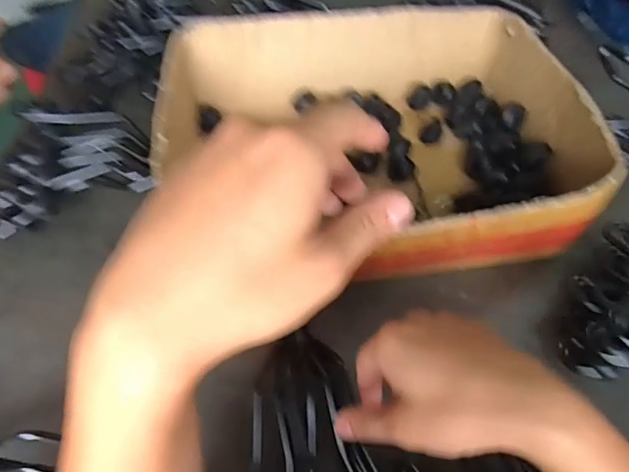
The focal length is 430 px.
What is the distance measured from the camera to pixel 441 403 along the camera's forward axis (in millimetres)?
242

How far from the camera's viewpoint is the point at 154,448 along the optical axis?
0.538 feet

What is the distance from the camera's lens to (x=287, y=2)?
635 millimetres

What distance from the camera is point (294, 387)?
34.5cm

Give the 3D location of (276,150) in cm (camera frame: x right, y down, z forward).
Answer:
(-1.5, -3.2, 16.7)

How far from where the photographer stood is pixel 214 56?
1.752 feet

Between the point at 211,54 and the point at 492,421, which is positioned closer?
the point at 492,421

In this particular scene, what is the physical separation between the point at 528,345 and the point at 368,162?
27.1 centimetres

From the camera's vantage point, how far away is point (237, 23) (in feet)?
1.722

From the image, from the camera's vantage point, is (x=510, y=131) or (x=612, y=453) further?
(x=510, y=131)

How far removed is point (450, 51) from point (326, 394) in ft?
1.561

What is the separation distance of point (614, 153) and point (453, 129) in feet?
0.697

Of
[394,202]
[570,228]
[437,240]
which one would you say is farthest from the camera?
[570,228]

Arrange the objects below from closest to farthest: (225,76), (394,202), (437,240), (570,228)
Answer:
(394,202) < (437,240) < (570,228) < (225,76)

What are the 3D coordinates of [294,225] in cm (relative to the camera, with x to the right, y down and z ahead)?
(-0.8, -0.4, 16.6)

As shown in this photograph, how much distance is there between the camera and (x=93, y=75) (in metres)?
0.652

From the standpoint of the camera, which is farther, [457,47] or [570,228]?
[457,47]

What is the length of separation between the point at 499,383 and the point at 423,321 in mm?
70

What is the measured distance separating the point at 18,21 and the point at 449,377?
1.134m

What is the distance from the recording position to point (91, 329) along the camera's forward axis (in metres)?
0.162

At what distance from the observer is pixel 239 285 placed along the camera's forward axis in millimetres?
158

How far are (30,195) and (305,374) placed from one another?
374 millimetres

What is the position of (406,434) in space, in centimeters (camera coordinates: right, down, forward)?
(5.4, 11.7, 25.2)
